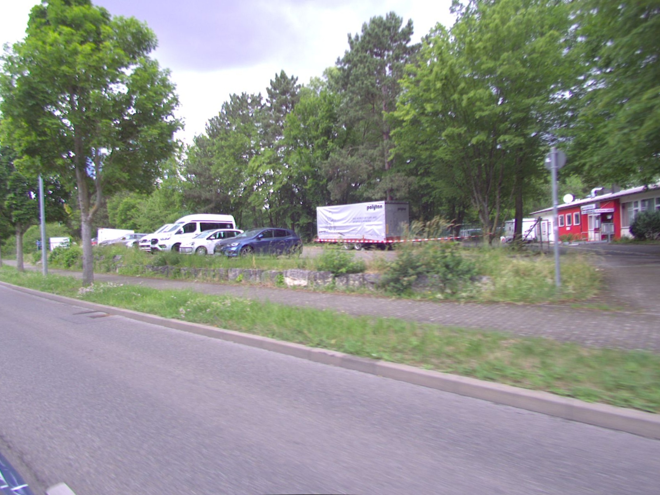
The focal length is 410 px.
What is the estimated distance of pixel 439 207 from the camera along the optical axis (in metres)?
28.4

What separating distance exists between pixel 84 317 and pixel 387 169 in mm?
24684

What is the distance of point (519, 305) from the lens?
780cm

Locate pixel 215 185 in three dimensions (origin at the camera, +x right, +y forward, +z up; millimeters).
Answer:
(-10998, 38818, 5725)

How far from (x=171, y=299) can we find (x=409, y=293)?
5864mm

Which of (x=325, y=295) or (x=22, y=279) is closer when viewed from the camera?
(x=325, y=295)

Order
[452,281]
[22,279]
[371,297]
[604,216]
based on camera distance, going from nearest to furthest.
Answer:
[452,281] < [371,297] < [22,279] < [604,216]

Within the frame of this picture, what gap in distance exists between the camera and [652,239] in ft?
106

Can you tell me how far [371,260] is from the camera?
1113 cm

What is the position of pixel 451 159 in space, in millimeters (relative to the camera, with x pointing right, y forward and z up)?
(5707, 19633, 4047)

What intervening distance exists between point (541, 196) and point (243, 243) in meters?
17.4

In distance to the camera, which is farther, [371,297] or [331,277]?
[331,277]

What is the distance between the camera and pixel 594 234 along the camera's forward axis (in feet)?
145

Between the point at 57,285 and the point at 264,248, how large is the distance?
8.63m

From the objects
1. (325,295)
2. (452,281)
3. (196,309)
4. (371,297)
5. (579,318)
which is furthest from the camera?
(325,295)

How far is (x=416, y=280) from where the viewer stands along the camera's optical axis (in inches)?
359

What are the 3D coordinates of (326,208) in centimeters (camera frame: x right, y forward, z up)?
(-27, 2926, 269)

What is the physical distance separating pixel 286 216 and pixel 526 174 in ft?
63.4

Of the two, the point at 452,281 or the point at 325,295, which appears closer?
the point at 452,281

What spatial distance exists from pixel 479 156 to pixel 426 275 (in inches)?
595

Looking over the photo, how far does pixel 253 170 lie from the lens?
35389 mm

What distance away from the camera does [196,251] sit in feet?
58.2

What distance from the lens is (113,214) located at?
227 ft
